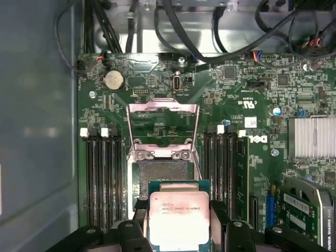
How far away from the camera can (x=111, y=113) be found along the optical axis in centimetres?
22.4

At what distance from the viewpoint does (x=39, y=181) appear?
0.160 meters

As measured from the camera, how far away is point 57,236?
18.8cm

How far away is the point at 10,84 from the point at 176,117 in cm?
14.6

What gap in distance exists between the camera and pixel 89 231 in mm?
101

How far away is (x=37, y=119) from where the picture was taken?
15.8 cm

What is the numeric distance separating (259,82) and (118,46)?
6.28 inches

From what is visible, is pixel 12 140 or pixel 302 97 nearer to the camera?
pixel 12 140

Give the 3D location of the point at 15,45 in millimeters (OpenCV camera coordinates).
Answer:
(-100, -55, 134)

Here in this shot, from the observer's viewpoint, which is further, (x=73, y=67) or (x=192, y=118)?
(x=192, y=118)

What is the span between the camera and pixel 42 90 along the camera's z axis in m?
0.165

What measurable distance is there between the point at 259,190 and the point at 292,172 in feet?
0.135

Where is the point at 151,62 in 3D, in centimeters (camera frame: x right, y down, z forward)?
(-1.6, -7.2, 22.5)

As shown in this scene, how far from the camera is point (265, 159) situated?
0.226m

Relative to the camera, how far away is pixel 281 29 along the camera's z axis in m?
0.226

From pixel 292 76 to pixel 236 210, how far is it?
15.7cm

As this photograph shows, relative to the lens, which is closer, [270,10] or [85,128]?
[85,128]
